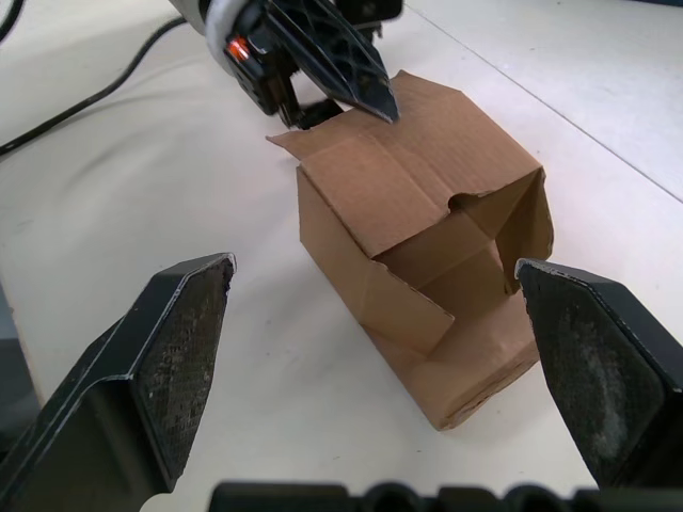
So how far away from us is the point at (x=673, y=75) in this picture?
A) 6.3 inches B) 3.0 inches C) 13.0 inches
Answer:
C
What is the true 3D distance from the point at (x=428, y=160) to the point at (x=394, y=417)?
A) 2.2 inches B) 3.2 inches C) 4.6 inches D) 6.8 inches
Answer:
C
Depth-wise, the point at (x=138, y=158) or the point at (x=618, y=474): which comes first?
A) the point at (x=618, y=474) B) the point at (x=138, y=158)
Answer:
A
